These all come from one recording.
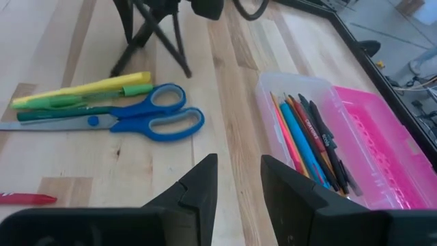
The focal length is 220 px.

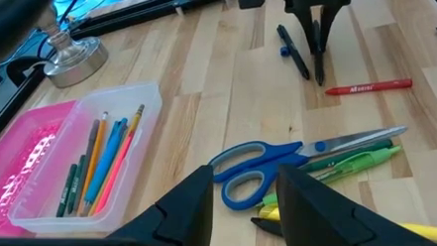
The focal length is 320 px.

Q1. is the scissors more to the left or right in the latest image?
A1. right

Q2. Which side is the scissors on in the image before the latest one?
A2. left

